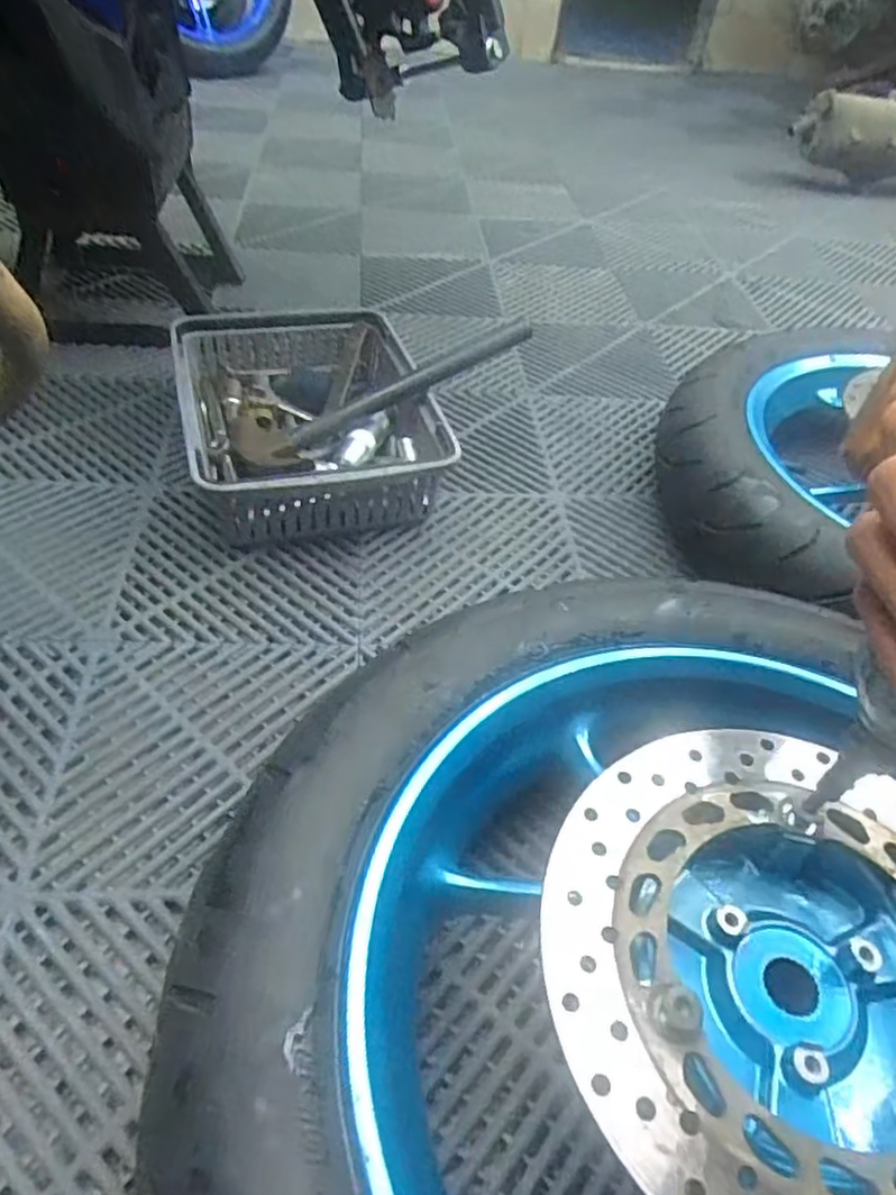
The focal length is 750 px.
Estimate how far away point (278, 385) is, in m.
0.70
